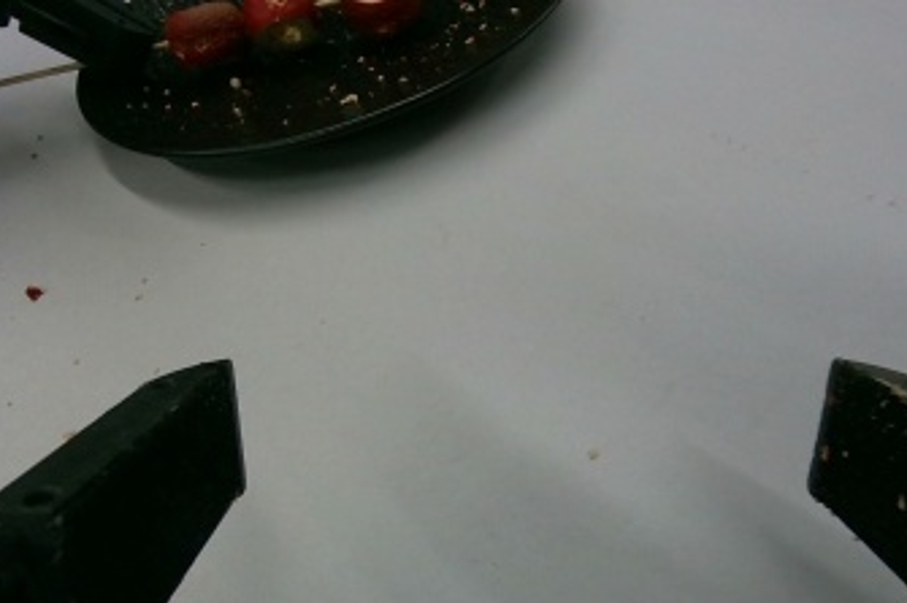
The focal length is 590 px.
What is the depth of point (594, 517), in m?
0.12
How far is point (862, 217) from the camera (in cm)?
15.0
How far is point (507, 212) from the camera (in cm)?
17.7
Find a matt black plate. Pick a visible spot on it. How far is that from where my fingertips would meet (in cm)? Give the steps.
Where the fingertips would meet: pixel (516, 358), depth ≈ 11.2 cm
Matt black plate: pixel (258, 109), depth ≈ 21.6 cm
Forward = object depth - fingertip depth = 21.6 - 11.2 = 10.4 cm
Right of the fingertips ≈ -8.7 cm
Down from the fingertips ≈ -8.6 cm
Total distance = √(forward² + right² + down²) = √(10.4² + (-8.7)² + (-8.6)²) = 16.1 cm
